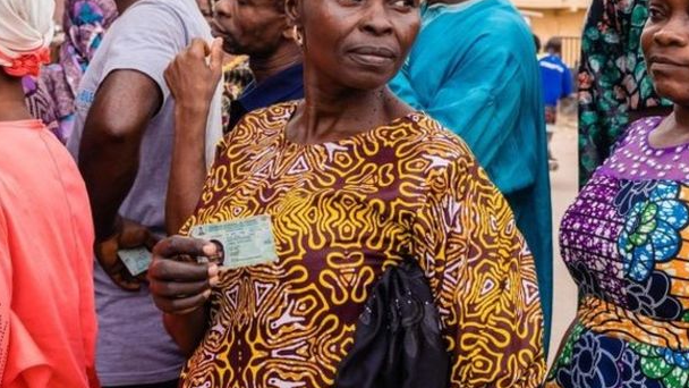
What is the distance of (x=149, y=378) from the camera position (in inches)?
110

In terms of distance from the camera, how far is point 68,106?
589 centimetres

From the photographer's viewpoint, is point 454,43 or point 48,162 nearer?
point 48,162

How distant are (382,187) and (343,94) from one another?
0.25m

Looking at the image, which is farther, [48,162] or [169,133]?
[169,133]

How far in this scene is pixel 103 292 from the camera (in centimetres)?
286

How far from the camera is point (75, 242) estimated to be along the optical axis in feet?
7.26

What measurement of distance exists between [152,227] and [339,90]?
1.12 metres

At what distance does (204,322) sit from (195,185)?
47cm

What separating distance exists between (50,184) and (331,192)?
652mm

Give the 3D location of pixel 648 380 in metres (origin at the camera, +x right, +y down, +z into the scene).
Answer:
(0.56, 0.34, 1.88)

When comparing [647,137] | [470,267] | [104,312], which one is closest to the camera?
[470,267]

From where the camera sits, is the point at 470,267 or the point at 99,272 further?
the point at 99,272

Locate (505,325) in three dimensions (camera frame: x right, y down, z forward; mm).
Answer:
(276, 224, 1756)

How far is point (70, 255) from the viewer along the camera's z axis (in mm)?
2186

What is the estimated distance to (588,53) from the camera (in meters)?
3.13

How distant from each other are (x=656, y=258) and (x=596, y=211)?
205 mm

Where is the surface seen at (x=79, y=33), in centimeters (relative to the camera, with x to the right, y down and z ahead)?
(-159, -96, 625)

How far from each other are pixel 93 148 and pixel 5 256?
0.80 m

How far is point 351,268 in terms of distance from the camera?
5.94ft

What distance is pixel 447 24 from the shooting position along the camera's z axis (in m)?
2.96

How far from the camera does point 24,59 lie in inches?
86.6

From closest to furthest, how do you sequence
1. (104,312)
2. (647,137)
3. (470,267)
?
(470,267) → (647,137) → (104,312)
